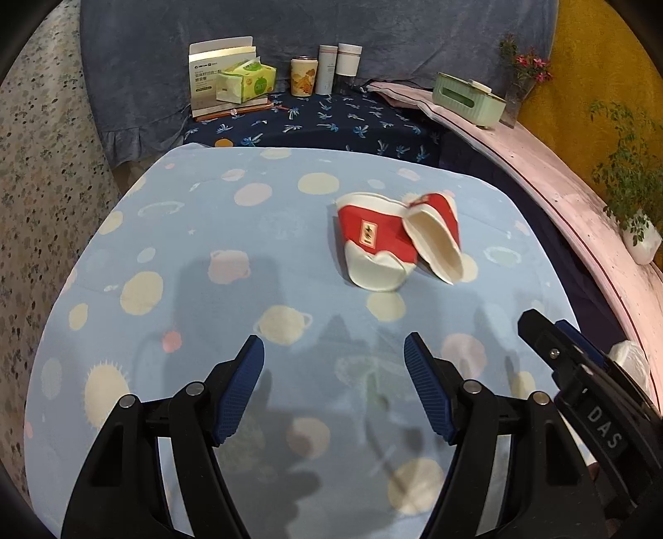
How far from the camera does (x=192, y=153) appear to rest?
1.192 feet

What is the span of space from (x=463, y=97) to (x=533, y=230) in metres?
0.405

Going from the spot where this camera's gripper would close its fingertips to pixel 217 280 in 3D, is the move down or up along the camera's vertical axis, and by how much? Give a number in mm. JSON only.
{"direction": "up", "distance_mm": 25}

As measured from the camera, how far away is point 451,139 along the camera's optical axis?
652 millimetres

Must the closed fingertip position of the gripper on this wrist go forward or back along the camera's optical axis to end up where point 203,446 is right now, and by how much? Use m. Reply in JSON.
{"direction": "back", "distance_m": 0.081}

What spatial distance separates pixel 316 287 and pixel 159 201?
10.03 inches

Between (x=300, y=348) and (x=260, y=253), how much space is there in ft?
0.332

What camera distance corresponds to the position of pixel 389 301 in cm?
21.8

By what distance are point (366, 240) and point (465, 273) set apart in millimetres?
120

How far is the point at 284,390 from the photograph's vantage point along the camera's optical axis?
16.3 cm

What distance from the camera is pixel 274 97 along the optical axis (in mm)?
675

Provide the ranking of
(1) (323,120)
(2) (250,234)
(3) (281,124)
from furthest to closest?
(1) (323,120) → (3) (281,124) → (2) (250,234)

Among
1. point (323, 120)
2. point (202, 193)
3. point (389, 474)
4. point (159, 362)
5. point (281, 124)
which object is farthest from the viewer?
point (323, 120)

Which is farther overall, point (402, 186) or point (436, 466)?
point (402, 186)

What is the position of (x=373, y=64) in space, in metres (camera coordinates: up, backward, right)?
(0.756, -0.708, 0.152)

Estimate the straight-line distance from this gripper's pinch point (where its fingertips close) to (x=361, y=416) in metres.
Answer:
0.075

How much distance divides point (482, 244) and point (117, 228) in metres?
0.476

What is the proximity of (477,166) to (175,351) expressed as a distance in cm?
81.5

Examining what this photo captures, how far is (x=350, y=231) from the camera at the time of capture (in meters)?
0.221

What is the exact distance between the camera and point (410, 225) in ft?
0.692

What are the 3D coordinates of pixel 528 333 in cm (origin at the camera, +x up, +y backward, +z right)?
(-3.7, -11.2, 11.4)

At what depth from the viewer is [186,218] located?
10.25 inches

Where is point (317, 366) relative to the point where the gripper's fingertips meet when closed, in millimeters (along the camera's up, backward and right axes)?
(-36, -46, -11)

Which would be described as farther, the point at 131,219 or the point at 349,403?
the point at 131,219

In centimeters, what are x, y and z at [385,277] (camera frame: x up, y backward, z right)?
(-0.7, -21.1, 4.5)

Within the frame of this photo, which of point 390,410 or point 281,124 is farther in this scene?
point 281,124

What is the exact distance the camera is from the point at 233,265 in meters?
0.224
